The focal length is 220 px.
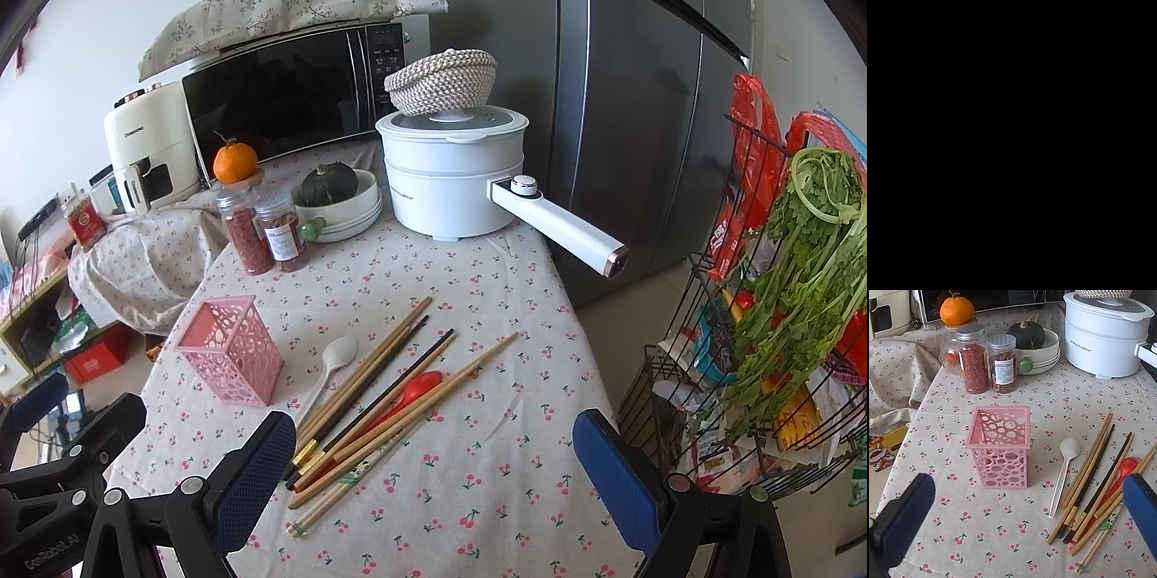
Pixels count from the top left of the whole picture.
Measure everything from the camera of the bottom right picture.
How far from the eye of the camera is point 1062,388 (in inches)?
19.43

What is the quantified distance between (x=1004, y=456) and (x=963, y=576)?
16.5 cm

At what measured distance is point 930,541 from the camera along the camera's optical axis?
26.9cm

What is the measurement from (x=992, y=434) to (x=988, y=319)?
0.456 metres

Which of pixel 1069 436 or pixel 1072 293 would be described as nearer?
pixel 1069 436

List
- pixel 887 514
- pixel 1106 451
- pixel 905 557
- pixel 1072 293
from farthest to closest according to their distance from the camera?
pixel 1072 293, pixel 1106 451, pixel 905 557, pixel 887 514

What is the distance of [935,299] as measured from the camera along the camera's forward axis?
1.625 feet

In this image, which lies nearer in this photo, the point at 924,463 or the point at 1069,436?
the point at 924,463

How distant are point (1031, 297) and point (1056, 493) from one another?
570 mm

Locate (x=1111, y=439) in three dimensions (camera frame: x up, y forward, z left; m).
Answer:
(-0.012, 0.384, -0.180)

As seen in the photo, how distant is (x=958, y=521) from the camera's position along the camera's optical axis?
29.2 centimetres

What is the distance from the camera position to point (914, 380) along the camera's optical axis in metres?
0.637

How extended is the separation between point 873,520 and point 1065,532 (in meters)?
0.254

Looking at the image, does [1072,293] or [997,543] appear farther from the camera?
[1072,293]

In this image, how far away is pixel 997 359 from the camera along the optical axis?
432 millimetres

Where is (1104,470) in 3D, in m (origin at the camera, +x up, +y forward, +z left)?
(-0.062, 0.337, -0.146)

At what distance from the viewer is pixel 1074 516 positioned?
288 mm

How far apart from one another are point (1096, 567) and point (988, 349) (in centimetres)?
42.6

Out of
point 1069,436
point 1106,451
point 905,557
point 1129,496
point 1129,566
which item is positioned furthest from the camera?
point 1069,436

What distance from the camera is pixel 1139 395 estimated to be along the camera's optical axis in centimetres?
46.1

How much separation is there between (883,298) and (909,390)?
304mm

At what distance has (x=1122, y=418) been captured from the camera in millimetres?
416

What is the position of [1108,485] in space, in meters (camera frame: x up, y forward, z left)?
(-0.080, 0.309, -0.141)
